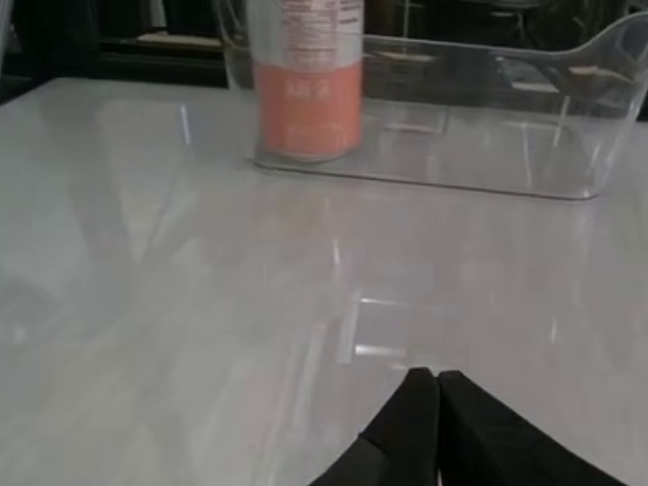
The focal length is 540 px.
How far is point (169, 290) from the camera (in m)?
0.234
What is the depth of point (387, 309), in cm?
23.2
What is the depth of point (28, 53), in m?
0.435
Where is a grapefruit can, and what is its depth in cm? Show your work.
Pixel: (304, 30)
Edge pixels: (255, 81), (361, 81)
Size in the image = 361 − 255 = 106 px
True size ≈ 5.9 cm
Distance = focal length × true size / size in the image = 540 × 5.9 / 106 = 30.1 cm
